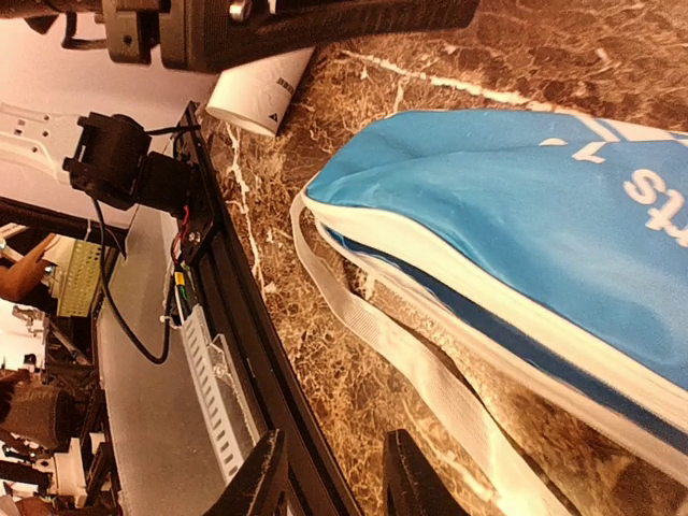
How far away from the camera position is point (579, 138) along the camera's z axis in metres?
0.111

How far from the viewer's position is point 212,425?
11.29 inches

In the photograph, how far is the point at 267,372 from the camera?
25.3 cm

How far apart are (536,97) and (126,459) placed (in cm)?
65.3

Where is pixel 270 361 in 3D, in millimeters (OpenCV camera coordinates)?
(-46, 74, 254)

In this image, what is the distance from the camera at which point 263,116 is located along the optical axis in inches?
10.80

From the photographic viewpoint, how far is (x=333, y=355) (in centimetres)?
21.3

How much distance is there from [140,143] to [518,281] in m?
0.361

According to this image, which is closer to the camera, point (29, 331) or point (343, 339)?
point (343, 339)

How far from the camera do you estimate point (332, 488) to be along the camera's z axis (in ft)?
0.627

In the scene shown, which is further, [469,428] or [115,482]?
[115,482]

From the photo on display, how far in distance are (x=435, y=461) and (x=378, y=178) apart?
0.133 meters

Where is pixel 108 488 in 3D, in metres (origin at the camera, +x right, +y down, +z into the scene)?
(-0.494, 0.501, 0.590)

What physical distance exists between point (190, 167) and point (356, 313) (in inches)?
11.42

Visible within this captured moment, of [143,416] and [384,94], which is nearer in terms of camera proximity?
[384,94]

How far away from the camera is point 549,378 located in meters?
0.107

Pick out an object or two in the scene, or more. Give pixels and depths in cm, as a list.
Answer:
- white tube [257, 91]: 26.4 cm
- strap [398, 355]: 18.1 cm

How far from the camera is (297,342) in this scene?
23.8 centimetres
